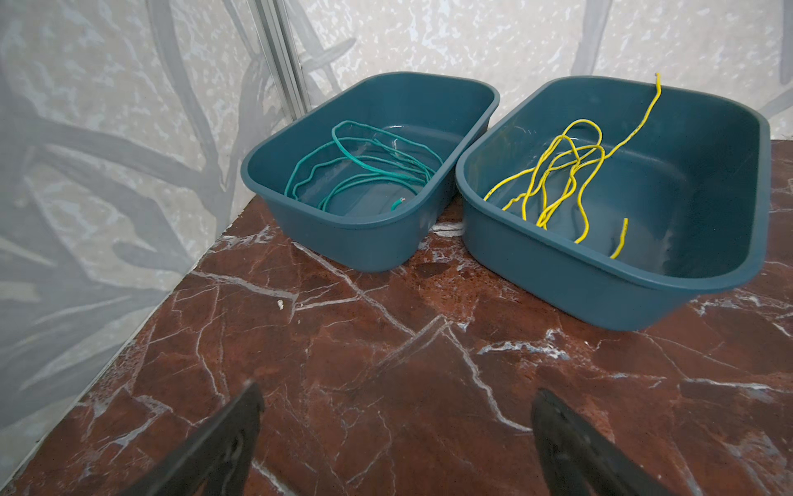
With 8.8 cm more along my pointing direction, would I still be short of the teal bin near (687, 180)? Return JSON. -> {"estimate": true}
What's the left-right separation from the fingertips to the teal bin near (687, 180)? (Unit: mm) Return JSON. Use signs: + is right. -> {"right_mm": 278}
